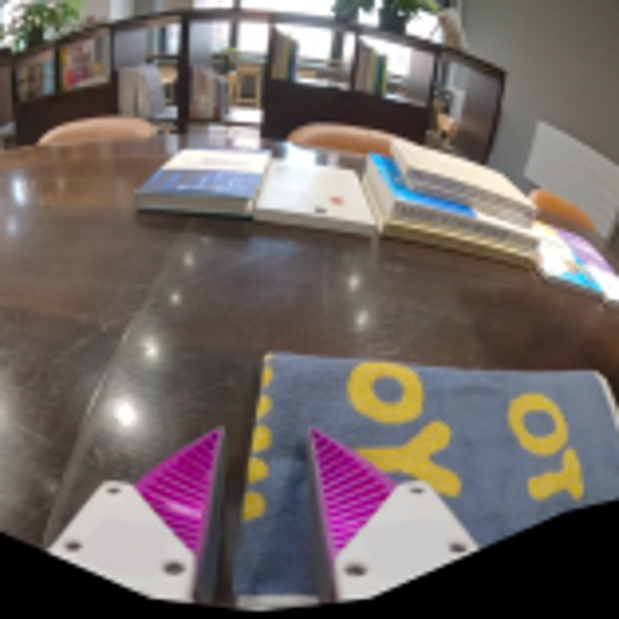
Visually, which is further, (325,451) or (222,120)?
(222,120)

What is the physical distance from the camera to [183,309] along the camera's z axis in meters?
0.275

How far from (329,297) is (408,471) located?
0.176 meters

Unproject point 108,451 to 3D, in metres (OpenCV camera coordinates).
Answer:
(-0.119, 0.089, 0.171)

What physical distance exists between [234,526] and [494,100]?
6.128 ft

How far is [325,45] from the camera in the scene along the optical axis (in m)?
4.102

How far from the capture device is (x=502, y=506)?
0.536 feet

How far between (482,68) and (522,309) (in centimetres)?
158.7

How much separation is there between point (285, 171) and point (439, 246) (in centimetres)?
25.9

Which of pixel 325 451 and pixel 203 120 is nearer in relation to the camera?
pixel 325 451

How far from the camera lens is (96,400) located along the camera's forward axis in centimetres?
19.5

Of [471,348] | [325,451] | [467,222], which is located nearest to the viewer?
[325,451]

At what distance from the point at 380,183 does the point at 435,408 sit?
1.124 ft

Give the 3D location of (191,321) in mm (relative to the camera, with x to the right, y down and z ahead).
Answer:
(-94, 10, 266)

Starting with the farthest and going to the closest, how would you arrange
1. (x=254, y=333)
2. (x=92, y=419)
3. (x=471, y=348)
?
(x=471, y=348)
(x=254, y=333)
(x=92, y=419)

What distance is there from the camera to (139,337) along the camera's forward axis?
0.799ft

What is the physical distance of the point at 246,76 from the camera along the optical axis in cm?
387.8

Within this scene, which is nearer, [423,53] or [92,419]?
[92,419]

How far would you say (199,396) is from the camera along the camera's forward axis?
21.7 cm

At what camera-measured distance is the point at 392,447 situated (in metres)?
0.192

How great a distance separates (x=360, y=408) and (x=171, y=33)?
5681 mm

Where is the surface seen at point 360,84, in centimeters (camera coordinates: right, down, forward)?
(25.8, -96.6, 126.0)

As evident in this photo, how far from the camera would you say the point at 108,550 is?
59 mm
